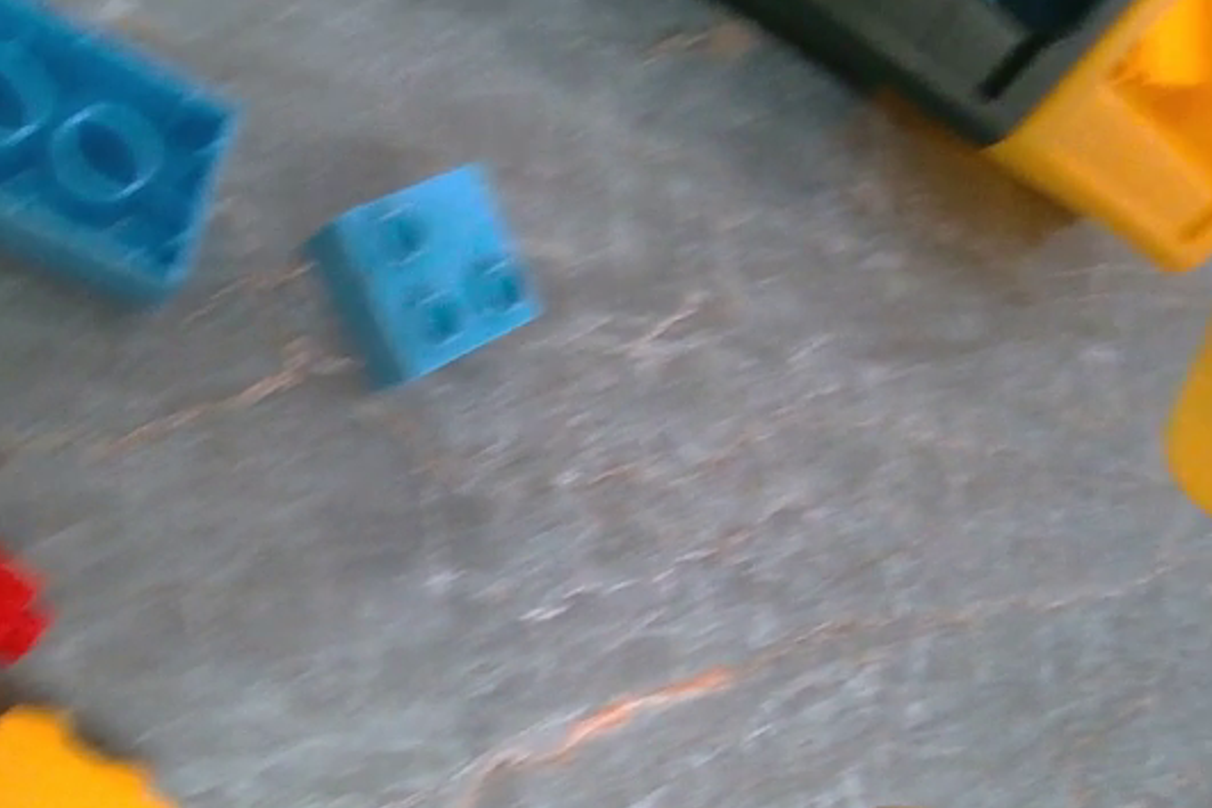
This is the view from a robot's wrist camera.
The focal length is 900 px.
Q: Does the small blue brick at (430, 286) stretch wider than 6 cm? True or false?
A: False.
Q: Checking: how far is the small blue brick at (430, 286) from my camera right now? In centimetres, please. Answer in a sentence.
A: The z-distance from the camera to the small blue brick at (430, 286) is 16.6 cm.
